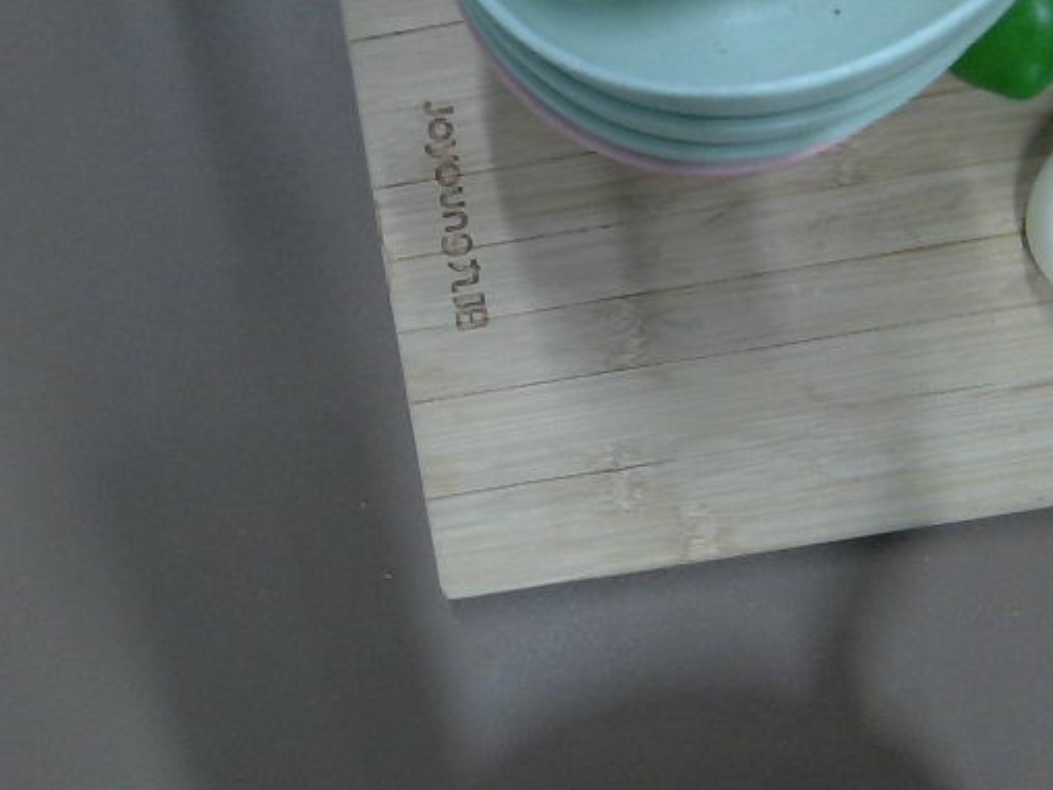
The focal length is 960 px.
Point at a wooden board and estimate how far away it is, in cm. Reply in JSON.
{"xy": [821, 349], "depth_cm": 29.7}
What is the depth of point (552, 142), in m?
0.293
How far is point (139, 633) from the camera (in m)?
0.326
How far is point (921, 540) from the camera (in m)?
0.316
